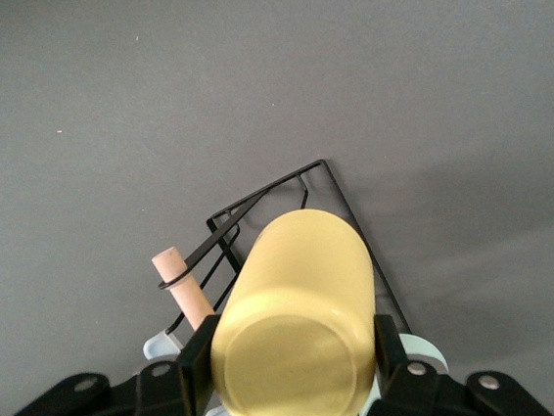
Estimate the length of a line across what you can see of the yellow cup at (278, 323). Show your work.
Real span ~ 5.3 cm
Opposite edges: (219, 323), (372, 323)
Apparent span = 372 - 219 = 153 px
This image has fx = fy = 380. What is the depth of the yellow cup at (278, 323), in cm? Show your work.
Depth = focal length * real span / apparent span = 380 * 5.3 / 153 = 13.2 cm
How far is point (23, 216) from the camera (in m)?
0.41
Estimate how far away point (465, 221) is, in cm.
34.6
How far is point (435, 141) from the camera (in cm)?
32.9
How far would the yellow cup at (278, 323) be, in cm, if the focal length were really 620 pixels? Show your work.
Depth = focal length * real span / apparent span = 620 * 5.3 / 153 = 21.5 cm
